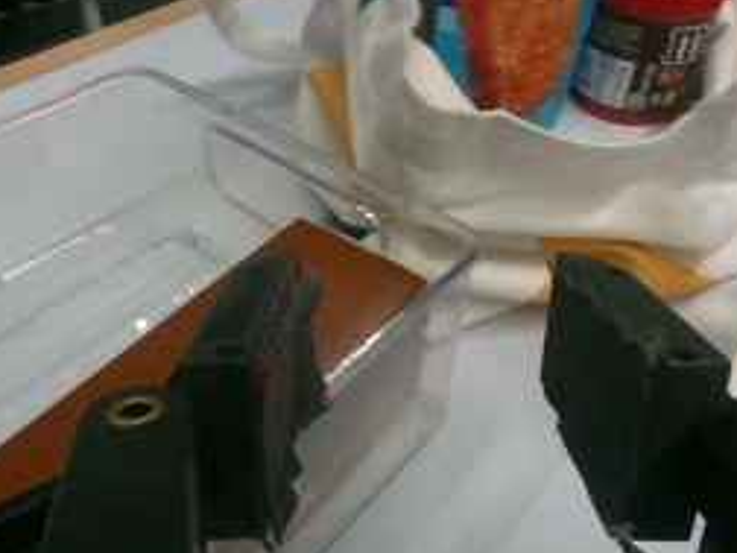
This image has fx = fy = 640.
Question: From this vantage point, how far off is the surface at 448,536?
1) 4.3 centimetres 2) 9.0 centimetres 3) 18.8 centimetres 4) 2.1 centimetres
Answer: 3

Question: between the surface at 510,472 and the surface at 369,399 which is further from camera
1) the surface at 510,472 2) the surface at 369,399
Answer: 1

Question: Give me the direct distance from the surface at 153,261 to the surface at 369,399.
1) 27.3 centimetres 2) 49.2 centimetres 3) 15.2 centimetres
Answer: 3

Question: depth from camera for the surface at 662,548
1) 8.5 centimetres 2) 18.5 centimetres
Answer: 2

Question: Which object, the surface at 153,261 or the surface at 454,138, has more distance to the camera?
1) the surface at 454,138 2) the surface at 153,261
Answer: 2

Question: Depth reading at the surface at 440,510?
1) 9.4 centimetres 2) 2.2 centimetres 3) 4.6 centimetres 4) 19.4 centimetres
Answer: 4

